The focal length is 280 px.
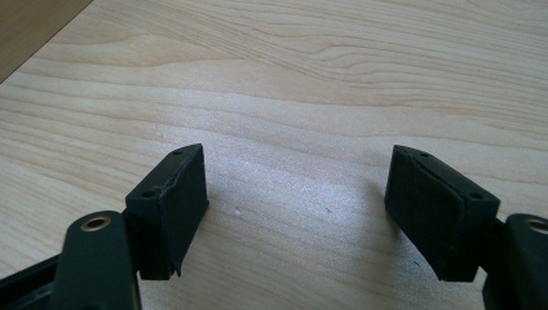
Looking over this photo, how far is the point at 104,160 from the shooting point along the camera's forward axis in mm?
112

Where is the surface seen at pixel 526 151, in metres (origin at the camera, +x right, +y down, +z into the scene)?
(0.105, -0.002, 0.116)

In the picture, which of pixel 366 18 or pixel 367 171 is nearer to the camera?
pixel 367 171

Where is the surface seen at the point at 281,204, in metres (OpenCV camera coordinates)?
(0.003, 0.018, 0.104)

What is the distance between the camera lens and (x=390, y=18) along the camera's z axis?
0.507ft

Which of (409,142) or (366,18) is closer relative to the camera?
(409,142)

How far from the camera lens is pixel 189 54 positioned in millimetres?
140

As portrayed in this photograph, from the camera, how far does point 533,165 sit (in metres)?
0.112

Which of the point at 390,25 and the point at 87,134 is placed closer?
the point at 87,134

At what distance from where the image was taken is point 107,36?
14.7 cm

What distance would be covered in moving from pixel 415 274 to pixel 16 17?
0.655 feet

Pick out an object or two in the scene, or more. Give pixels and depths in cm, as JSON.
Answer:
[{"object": "pale woodgrain table", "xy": [336, 78], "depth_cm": 13.3}]

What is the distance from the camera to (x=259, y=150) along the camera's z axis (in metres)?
0.115

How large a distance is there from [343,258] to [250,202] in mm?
38

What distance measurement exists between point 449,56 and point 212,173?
13.1 cm

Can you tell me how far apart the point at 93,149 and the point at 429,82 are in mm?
153

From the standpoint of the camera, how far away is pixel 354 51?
14.2cm

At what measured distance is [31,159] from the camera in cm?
11.3
